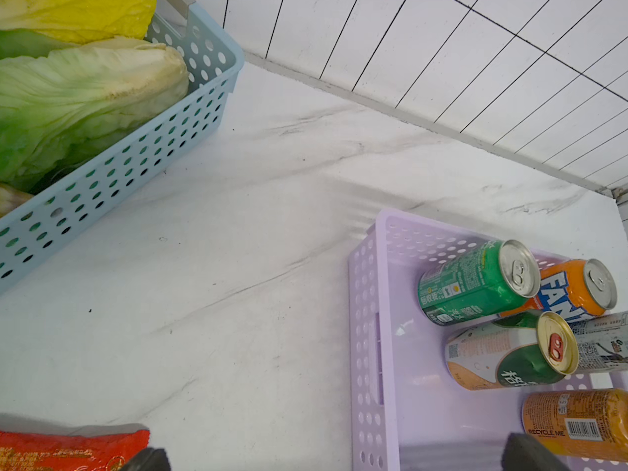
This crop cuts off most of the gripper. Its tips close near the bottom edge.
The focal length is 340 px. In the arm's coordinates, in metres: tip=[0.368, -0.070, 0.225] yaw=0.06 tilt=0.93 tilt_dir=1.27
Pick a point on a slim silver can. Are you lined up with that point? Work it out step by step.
Slim silver can: pixel (624, 341)
Going straight down, the gripper lands at: (206, 426)
Offset right in the picture ≈ 0.369 m
Offset up in the picture ≈ 0.070 m
Picture right, in the arm's axes = (cos(yaw), sin(yaw)) = (cos(0.06), sin(0.06)) = (0.998, 0.060)
Picture up, in the arm's axes = (-sin(yaw), cos(yaw)) = (-0.060, 0.998)
Move = offset right · picture right + offset up · picture up = 0.369 · (0.998, 0.060) + 0.070 · (-0.060, 0.998) = (0.364, 0.092) m
Target = tip + move = (0.368, -0.070) + (0.364, 0.092) = (0.732, 0.022) m
Length of the move = √(0.364² + 0.092²) = 0.375 m
Lined up (within 0.02 m)? 0.375 ≥ 0.02, so no
